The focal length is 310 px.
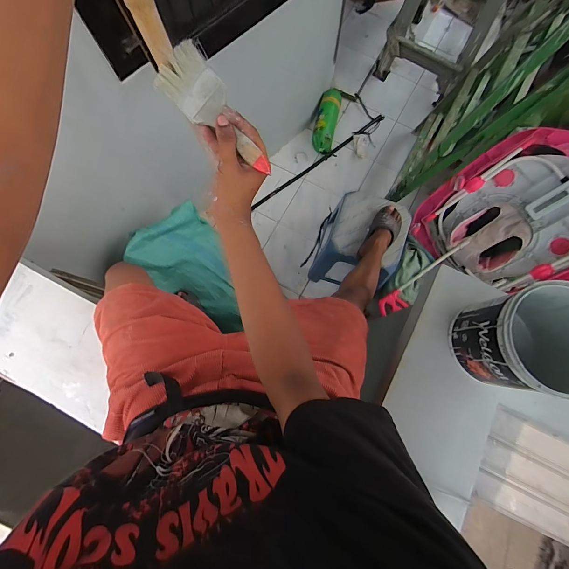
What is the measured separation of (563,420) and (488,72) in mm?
1351

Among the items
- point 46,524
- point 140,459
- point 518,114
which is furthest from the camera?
point 518,114

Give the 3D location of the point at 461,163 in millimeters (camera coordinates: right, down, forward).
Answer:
(672, -459, 1156)

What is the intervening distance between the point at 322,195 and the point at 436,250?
25.64 inches

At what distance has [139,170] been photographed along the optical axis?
1.106m

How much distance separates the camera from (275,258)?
1672mm

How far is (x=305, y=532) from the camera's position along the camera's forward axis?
0.223m

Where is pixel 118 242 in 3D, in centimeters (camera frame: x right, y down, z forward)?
(-64.5, -16.2, 118.6)

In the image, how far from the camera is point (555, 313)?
0.571 m

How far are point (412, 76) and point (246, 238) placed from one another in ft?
6.821

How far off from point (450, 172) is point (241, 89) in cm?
102.0

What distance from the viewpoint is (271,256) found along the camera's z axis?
166.9cm

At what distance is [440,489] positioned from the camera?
2.096ft

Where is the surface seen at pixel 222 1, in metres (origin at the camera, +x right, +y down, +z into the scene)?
(-0.157, -0.718, 0.773)

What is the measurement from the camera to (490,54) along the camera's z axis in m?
1.190

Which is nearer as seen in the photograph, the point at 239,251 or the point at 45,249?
the point at 239,251

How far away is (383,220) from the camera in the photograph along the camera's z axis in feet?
3.756

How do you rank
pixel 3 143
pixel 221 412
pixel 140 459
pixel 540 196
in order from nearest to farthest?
pixel 3 143 → pixel 140 459 → pixel 221 412 → pixel 540 196

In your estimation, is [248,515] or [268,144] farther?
[268,144]

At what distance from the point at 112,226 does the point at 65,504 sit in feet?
3.546

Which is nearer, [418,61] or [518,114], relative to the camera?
[518,114]

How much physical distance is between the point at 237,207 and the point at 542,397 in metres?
0.804

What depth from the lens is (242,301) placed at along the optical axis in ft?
1.379
